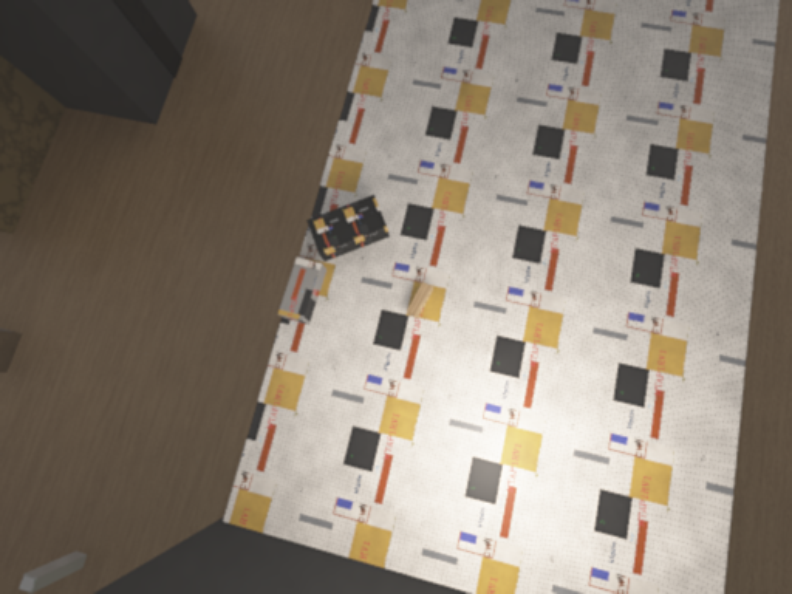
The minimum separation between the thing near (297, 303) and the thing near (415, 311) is 211 mm.
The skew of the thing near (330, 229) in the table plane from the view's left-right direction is 21 deg.
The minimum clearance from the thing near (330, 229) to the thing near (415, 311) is 141 mm.
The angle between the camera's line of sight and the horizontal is 77 deg.
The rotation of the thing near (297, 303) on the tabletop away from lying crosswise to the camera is 74 deg.
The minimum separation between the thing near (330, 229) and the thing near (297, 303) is 17 mm.
